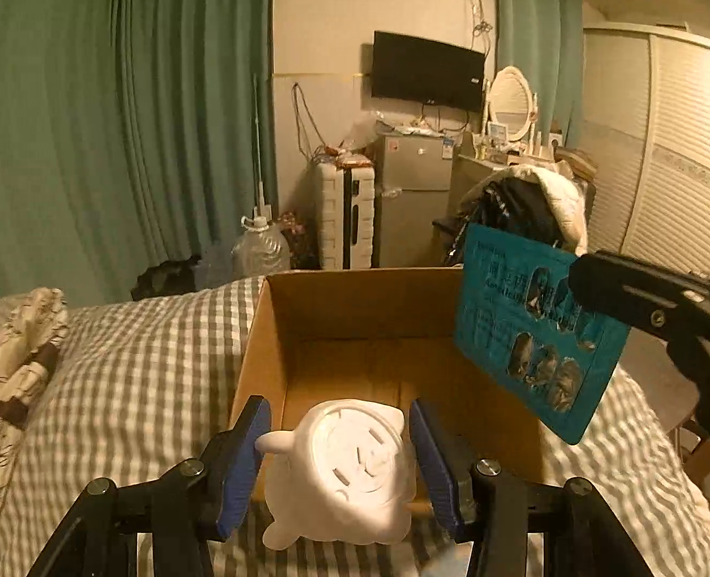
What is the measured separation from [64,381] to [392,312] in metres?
0.372

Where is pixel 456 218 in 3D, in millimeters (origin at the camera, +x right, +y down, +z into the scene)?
(440, -308, 1368)

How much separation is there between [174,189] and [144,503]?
2130 millimetres

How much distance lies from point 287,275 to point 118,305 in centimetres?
38.2

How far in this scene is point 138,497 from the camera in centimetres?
5.7

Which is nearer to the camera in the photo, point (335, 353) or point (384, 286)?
point (384, 286)

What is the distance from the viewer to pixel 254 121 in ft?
5.751

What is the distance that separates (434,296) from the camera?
294 millimetres

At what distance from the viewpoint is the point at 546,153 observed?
1.980 meters

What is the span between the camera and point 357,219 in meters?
1.684

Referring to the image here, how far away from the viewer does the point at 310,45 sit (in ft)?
5.053

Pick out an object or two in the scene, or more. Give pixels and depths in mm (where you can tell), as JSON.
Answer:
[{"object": "checked bed", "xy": [137, 383], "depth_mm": 270}, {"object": "teal card", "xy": [540, 334]}, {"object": "white rabbit figurine", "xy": [346, 480], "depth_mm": 86}, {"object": "cardboard box", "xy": [352, 329], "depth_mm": 340}]

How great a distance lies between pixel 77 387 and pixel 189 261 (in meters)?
1.877

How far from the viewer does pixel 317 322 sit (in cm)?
33.0

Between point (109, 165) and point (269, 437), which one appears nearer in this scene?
point (269, 437)

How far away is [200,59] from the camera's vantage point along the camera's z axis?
4.693 ft

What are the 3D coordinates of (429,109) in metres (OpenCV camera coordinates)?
(0.477, -1.131, 1.833)

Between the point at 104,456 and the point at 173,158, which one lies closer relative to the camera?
the point at 104,456
